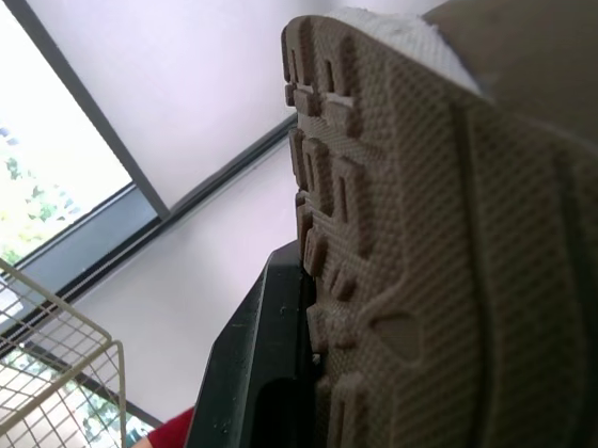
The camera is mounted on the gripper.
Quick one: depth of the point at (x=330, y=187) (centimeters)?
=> 6.9
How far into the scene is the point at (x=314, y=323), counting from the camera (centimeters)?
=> 6.6
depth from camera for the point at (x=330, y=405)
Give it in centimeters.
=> 6.1
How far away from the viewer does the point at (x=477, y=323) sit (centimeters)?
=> 4.9
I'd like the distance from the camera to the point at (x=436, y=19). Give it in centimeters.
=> 6.4
